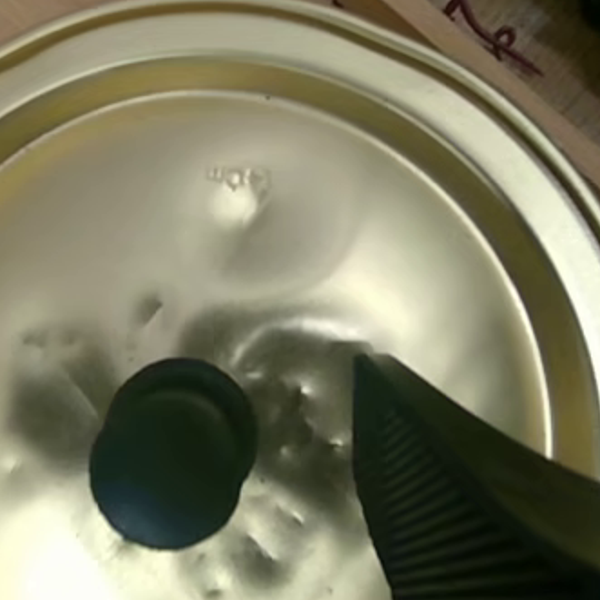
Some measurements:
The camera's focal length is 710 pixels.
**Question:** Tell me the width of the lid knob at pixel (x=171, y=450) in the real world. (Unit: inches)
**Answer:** 1.0

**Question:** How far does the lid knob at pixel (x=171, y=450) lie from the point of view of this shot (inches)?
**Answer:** 4.3

